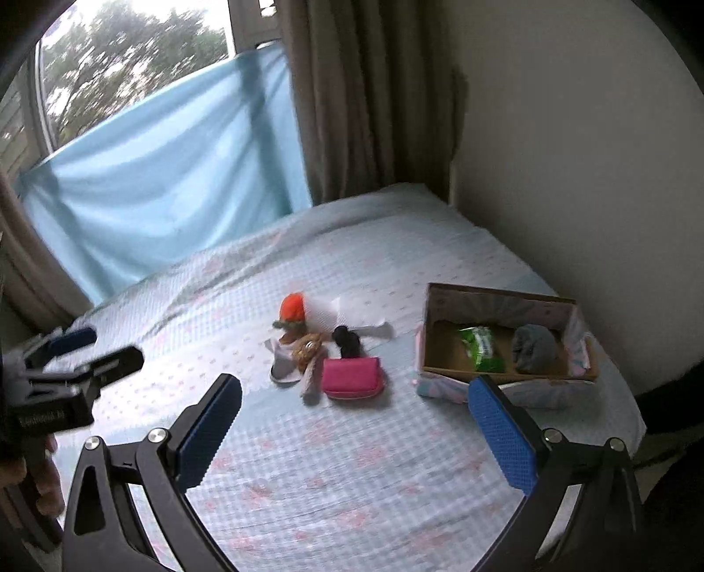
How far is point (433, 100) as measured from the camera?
0.729 meters

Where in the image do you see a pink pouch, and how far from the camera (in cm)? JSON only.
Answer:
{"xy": [352, 377], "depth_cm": 42.5}

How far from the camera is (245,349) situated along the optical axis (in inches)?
20.49

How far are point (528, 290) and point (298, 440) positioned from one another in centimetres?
57.1

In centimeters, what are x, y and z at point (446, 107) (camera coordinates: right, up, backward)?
(31.8, 64.5, -70.3)

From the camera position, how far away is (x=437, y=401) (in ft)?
1.334

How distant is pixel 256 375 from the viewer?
478 millimetres

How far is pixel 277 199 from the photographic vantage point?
99.4cm

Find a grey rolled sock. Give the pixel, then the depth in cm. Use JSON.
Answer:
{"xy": [533, 347], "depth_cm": 37.9}

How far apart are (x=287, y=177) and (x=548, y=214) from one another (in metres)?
0.893

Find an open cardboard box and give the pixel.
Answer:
[429, 347]

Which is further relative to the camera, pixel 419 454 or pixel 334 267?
pixel 334 267

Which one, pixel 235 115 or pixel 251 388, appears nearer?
pixel 251 388

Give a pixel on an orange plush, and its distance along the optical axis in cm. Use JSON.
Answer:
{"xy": [292, 310], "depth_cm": 51.2}

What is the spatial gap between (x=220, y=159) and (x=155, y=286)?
0.493 metres

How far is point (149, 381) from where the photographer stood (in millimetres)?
476

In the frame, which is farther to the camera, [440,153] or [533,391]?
[440,153]

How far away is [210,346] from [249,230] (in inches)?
24.64

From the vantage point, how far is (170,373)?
0.490 metres

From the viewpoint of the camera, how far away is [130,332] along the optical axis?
58.0 cm

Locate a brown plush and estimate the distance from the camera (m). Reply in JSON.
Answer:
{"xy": [307, 349], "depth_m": 0.477}

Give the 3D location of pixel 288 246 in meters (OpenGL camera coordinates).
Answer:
(-0.169, 0.141, -0.703)

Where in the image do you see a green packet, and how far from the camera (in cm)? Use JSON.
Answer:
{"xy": [482, 347], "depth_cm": 40.5}
